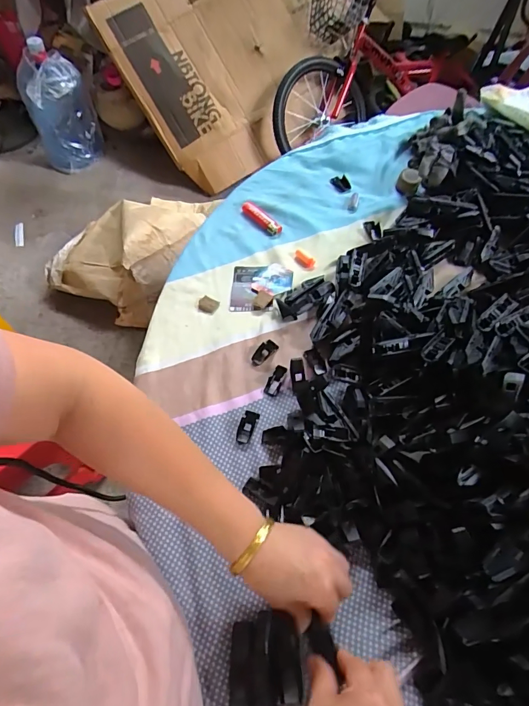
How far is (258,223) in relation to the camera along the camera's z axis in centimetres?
67.5

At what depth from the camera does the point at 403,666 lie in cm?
37.8

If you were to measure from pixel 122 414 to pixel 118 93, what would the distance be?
2361 mm

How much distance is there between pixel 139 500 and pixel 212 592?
12.3cm

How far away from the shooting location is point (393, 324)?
0.50 meters

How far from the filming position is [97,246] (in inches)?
61.78

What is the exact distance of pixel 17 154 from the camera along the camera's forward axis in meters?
2.22

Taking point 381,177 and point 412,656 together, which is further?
point 381,177

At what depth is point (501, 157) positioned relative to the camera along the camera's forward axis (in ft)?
2.20

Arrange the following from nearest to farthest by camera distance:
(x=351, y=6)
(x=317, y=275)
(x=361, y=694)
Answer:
(x=361, y=694) → (x=317, y=275) → (x=351, y=6)

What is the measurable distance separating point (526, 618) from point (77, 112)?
2.41 metres

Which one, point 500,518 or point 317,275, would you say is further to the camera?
point 317,275

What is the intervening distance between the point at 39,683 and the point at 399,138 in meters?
0.89

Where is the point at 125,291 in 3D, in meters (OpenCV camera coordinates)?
(-0.519, -0.228, 1.539)

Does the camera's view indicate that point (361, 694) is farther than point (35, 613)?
Yes

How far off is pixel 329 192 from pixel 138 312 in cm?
97.5

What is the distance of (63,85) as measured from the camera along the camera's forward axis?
1.82 meters

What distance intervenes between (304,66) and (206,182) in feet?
2.24

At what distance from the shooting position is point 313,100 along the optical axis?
2.00m

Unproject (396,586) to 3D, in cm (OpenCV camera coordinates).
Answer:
(12.9, 22.7, 40.1)

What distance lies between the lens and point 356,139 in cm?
80.4

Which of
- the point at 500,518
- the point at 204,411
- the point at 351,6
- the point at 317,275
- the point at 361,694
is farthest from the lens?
the point at 351,6

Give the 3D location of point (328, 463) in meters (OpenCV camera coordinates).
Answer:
(0.071, 0.122, 0.454)
